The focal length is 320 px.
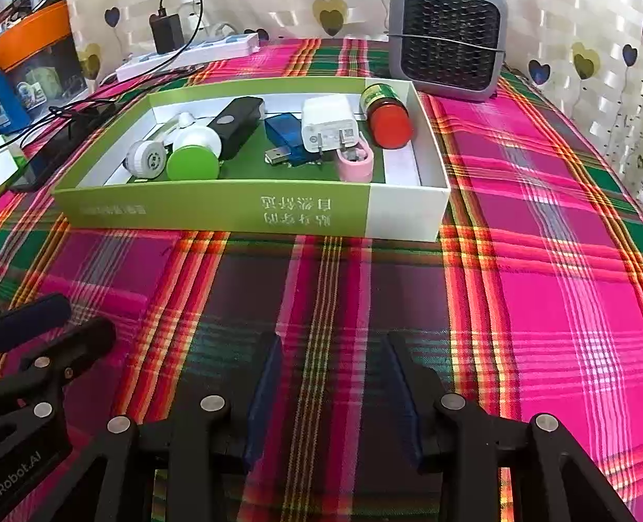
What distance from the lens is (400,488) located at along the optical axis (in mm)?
91

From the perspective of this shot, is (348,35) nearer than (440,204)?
No

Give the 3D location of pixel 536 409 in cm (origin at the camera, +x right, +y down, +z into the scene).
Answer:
(8.9, 6.2, 10.2)

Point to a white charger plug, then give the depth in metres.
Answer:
(329, 129), 0.173 metres

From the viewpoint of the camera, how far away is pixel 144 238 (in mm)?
171

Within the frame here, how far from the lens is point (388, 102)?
201mm

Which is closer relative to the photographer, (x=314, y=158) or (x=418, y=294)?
(x=418, y=294)

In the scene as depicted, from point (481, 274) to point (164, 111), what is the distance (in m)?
0.29

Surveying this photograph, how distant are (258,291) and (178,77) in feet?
1.28

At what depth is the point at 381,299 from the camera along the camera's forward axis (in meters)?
0.14

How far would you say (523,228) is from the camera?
0.17 meters

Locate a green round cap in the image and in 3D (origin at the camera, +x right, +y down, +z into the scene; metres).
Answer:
(193, 163), at (-0.076, -0.057, 0.174)

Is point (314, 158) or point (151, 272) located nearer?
point (151, 272)

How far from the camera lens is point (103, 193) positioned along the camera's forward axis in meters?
0.15

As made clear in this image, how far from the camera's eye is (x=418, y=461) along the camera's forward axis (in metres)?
0.07

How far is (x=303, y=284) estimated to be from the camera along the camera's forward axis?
14.8cm

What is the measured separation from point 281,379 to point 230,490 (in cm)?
4.9

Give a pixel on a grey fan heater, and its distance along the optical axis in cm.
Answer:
[447,41], 23.4 cm

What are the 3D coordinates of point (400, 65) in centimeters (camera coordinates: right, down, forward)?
(7.6, -19.2, 26.7)

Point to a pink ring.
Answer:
(356, 166)

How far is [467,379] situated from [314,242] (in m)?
0.10

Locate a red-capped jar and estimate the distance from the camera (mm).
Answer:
(386,116), 196 mm

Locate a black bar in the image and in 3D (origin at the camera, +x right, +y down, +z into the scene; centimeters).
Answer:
(237, 122), at (-5.9, -9.8, 20.7)
